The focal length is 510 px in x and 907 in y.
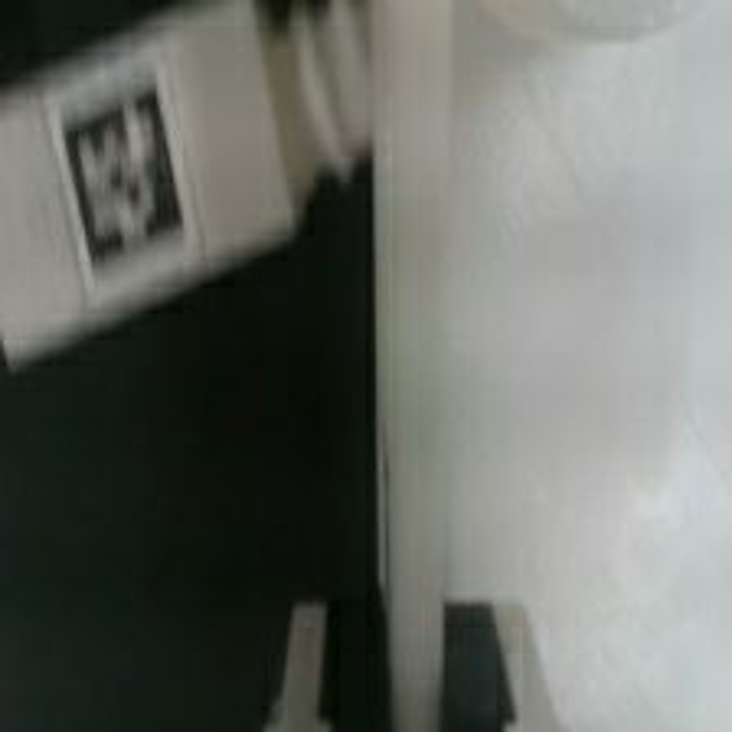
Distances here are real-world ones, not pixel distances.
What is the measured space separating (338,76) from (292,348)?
0.043 m

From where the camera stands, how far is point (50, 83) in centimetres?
13.5

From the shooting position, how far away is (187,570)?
0.153 metres

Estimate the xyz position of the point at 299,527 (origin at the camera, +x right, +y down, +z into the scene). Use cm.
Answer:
(-2.1, 2.8, 15.2)

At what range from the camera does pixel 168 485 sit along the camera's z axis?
150 mm

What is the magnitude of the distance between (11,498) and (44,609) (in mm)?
21

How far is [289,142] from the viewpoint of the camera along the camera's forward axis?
0.139 m

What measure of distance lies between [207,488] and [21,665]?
0.065 meters

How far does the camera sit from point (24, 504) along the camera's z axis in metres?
0.149

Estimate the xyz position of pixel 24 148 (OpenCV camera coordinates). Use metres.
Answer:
(-0.092, -0.032, 0.137)

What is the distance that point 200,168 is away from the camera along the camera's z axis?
13.9 cm

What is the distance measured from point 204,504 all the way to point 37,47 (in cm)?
8.1

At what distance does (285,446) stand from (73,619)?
2.76 inches

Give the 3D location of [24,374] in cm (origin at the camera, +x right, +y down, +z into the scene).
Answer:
(-9.6, 0.2, 14.4)

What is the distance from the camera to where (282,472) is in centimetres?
15.0

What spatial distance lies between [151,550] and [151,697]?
27mm

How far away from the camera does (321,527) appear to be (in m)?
0.153

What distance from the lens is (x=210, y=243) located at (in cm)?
14.1
